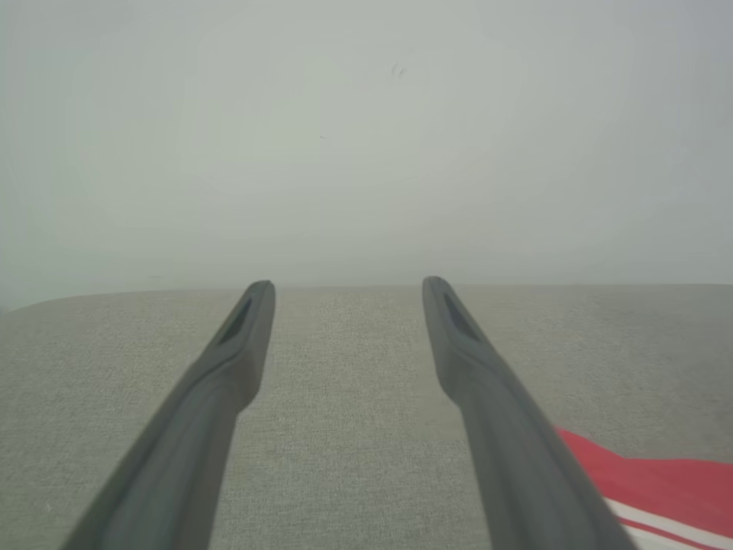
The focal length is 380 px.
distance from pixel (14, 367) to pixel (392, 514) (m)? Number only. 0.352
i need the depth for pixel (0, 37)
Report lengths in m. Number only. 0.436
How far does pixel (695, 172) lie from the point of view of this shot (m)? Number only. 0.629
